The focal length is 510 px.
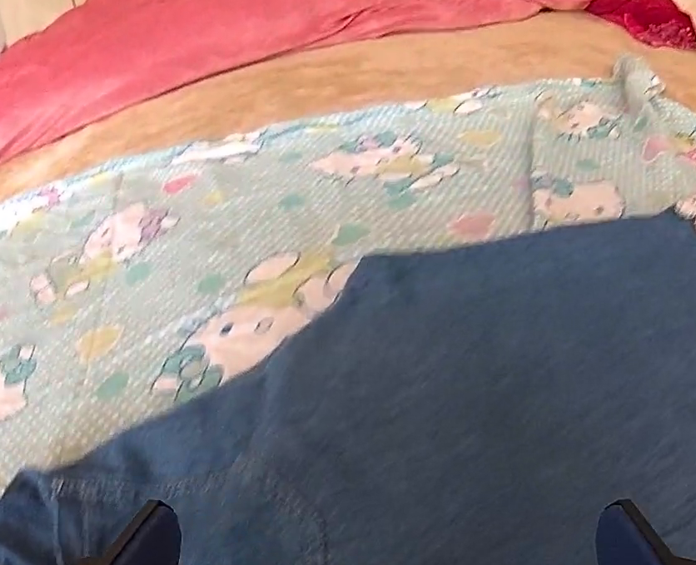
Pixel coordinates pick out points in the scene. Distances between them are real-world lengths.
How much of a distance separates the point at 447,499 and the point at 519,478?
31mm

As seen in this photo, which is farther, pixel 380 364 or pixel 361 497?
pixel 380 364

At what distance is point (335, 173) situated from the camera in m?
0.421

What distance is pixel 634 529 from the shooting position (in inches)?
3.14

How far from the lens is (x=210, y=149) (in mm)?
486

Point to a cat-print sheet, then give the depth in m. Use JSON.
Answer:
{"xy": [118, 252], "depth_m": 0.376}

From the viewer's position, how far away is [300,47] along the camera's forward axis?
76.6 centimetres

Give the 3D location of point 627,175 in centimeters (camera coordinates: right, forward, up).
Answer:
(23.3, 38.6, 9.9)

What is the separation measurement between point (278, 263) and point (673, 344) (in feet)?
0.792

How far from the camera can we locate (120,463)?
0.209m

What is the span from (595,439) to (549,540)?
5.1 centimetres

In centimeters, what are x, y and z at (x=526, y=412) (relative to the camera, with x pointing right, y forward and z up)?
(7.8, 20.9, -5.5)

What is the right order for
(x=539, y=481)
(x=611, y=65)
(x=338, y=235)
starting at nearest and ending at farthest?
(x=539, y=481)
(x=338, y=235)
(x=611, y=65)

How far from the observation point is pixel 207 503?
0.193 m

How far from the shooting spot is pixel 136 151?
0.531 meters

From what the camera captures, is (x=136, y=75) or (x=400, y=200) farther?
(x=136, y=75)

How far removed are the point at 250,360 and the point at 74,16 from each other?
41.92 inches

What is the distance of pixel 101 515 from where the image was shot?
18.1cm
